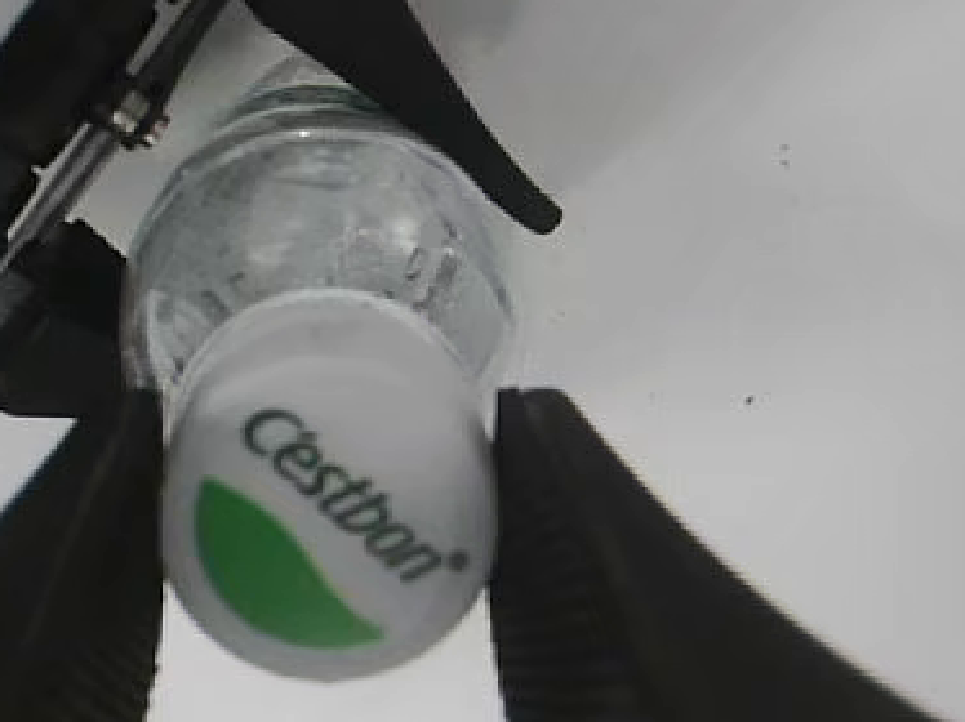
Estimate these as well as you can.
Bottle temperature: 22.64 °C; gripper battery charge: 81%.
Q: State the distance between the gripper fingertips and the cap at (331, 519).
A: roughly 0.007 meters
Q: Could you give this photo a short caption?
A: Gripper holding a bottle by its top
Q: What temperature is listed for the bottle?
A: The bottle's listed temperature is 22.64 °C.
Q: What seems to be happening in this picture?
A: A gripper is grasping a plastic bottle around its lid.
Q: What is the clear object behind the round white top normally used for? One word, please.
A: Drinking
